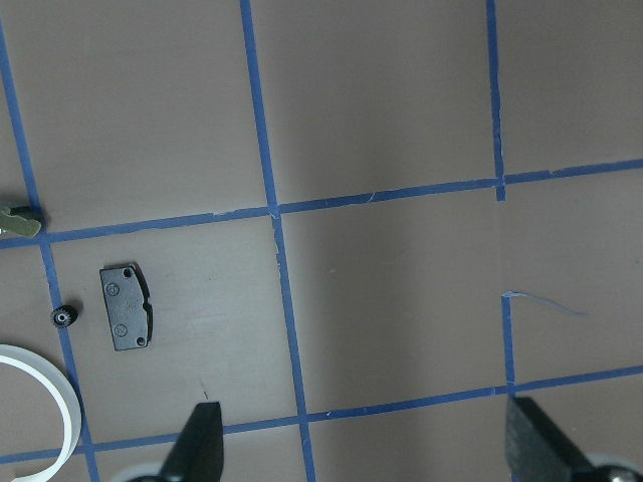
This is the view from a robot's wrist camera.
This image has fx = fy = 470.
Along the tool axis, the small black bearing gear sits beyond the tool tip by 31 cm.
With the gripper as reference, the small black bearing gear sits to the left.
